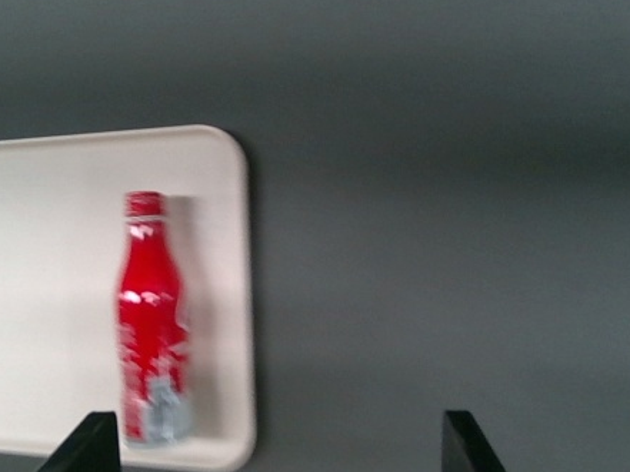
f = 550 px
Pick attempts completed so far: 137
Q1. From this vantage point, how far off is the bottle located at <153, 318>, in cm? A rough figure will do.
A1. 41cm

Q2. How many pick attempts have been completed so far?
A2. So far, 137 pick attempts have been completed.

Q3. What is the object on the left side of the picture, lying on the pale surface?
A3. A red bottle

Q4. Is point <7, 124> nearer the camera than point <152, 419>, or is it the reverse?
A4. point <152, 419>

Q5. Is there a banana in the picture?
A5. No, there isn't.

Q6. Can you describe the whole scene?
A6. A red bottle with a silvery patch near its base lies on a cream tray at the left. The tray sits on a plain dark grey surface that is empty on the right. Two black gripper fingers show at the bottom edge.

